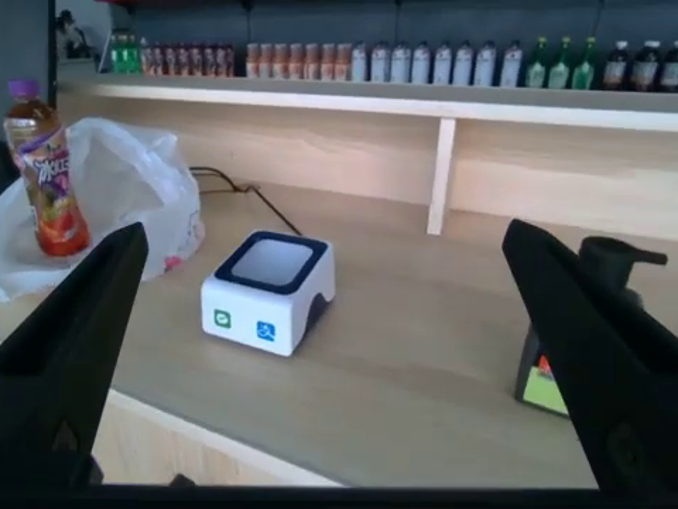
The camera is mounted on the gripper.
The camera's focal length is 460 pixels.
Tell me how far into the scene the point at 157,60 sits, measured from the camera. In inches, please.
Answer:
About 81.6 inches.
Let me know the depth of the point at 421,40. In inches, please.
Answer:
About 79.3 inches.
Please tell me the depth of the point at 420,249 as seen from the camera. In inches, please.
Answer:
About 23.1 inches.
